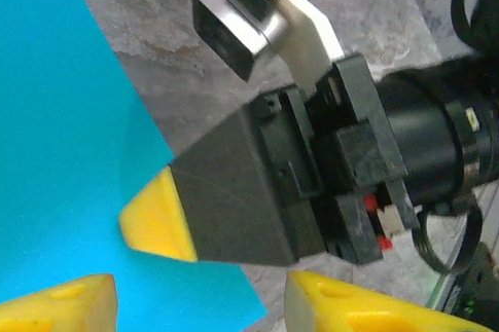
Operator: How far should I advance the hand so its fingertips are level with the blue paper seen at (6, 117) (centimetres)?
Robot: 9
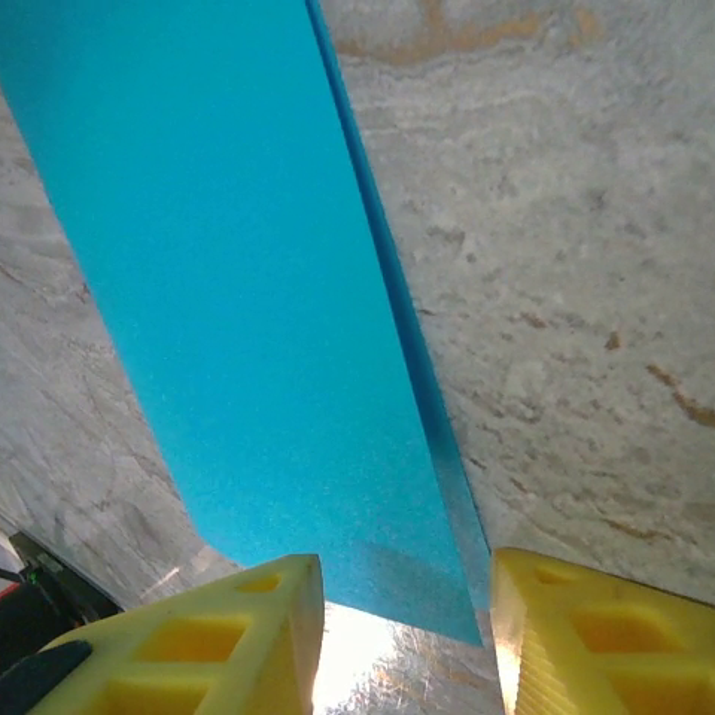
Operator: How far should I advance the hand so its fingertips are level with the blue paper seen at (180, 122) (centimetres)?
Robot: 3
